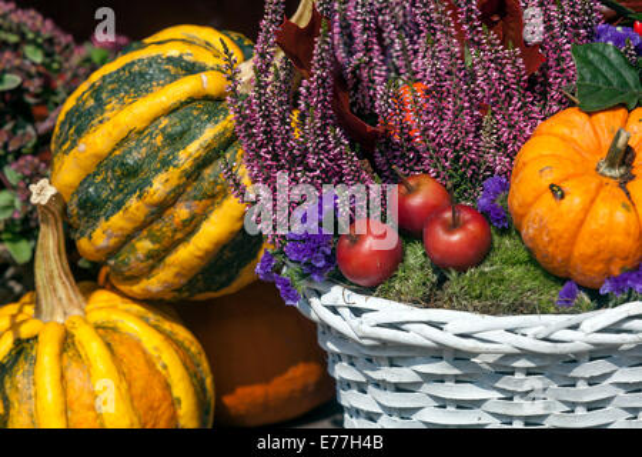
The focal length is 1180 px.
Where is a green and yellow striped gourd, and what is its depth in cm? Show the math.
Location: (157, 169)
Edges: (149, 40), (166, 297)
Size in pixels = √((166 − 149)² + (297 − 40)²) = 258 px
True size ≈ 15.5 cm
Depth = focal length × true size ÷ size in pixels = 1180 × 15.5 ÷ 258 = 70.9 cm
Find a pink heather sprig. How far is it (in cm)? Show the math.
Location: (324, 124)
Edges: (323, 23), (333, 183)
Size in pixels = √((333 − 323)² + (183 − 23)²) = 160 px
True size ≈ 8.5 cm
Depth = focal length × true size ÷ size in pixels = 1180 × 8.5 ÷ 160 = 62.7 cm
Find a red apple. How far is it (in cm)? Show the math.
Location: (368, 253)
Edges: (345, 276), (394, 230)
Size in pixels = √((394 − 345)² + (276 − 230)²) = 67 px
True size ≈ 3.4 cm
Depth = focal length × true size ÷ size in pixels = 1180 × 3.4 ÷ 67 = 59.9 cm
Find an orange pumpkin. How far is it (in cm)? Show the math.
Location: (260, 357)
Edges: (214, 299), (304, 413)
Size in pixels = √((304 − 214)² + (413 − 299)²) = 145 px
True size ≈ 9.7 cm
Depth = focal length × true size ÷ size in pixels = 1180 × 9.7 ÷ 145 = 78.9 cm
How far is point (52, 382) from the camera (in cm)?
67.9
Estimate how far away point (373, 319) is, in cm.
58.5
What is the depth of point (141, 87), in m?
0.717
